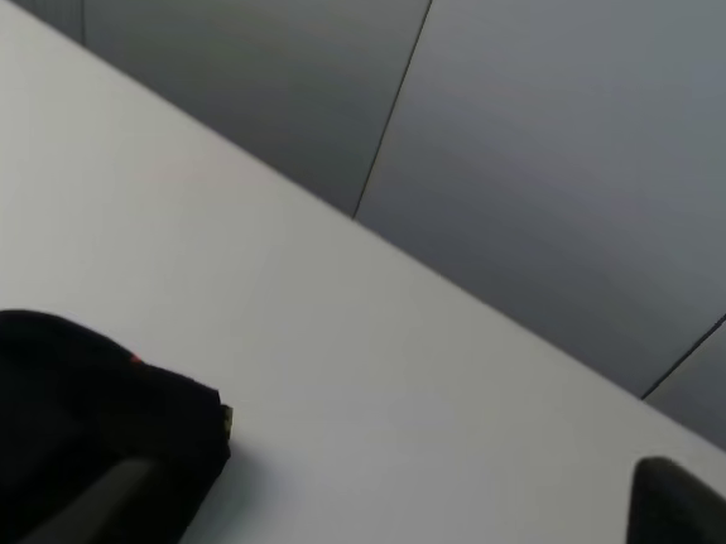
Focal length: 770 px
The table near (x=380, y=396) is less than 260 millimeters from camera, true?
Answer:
Nope.
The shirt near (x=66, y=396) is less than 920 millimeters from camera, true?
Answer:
Yep.
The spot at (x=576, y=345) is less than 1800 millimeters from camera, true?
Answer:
Yep.
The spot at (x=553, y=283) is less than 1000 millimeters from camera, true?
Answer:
Yep.
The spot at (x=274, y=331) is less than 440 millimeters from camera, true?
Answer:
Nope.
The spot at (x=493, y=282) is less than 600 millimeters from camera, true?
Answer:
Nope.
